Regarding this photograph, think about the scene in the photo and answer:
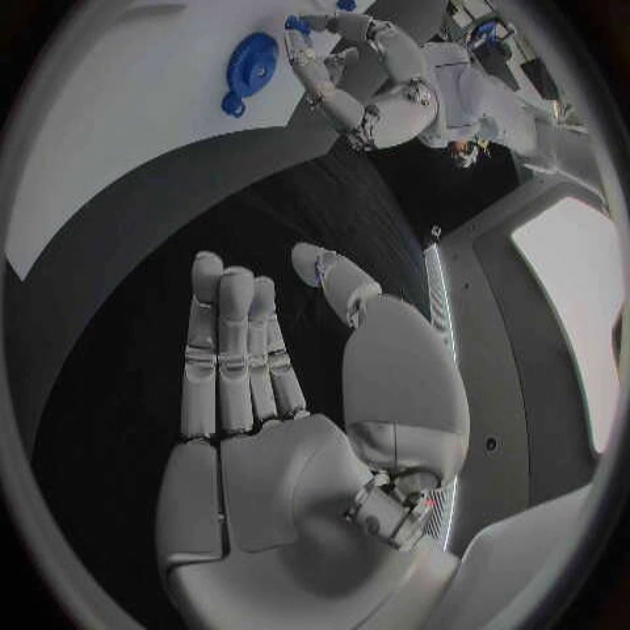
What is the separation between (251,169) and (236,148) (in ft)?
0.290

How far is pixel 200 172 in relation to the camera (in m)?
0.182

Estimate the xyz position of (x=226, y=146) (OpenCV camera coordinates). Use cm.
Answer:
(-11.7, -18.7, 18.9)

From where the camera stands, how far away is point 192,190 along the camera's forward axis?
19.3 cm

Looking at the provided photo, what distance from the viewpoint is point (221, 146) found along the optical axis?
0.589 ft

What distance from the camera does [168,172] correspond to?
0.133 m

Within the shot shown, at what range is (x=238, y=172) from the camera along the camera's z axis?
26.6 cm

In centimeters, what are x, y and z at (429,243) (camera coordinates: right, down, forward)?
(215.6, -101.4, 266.2)

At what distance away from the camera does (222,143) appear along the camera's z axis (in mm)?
179

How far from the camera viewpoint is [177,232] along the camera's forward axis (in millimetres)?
220

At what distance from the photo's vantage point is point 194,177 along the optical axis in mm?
180

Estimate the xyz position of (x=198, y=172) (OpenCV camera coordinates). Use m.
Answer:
(-0.148, -0.150, 0.179)

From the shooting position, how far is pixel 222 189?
0.262 metres
